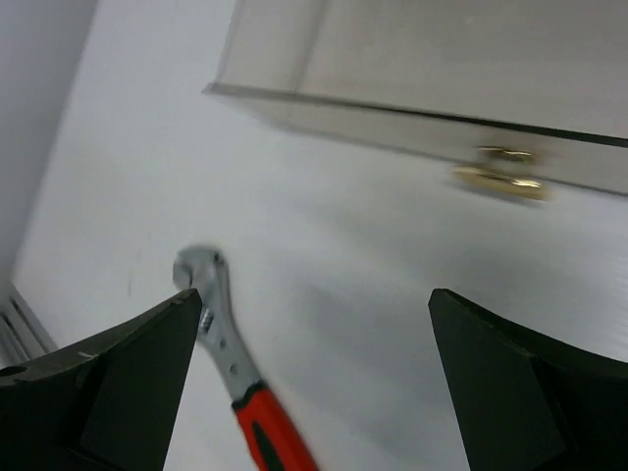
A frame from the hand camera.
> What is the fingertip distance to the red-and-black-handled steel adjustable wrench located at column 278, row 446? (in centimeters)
13.3 centimeters.
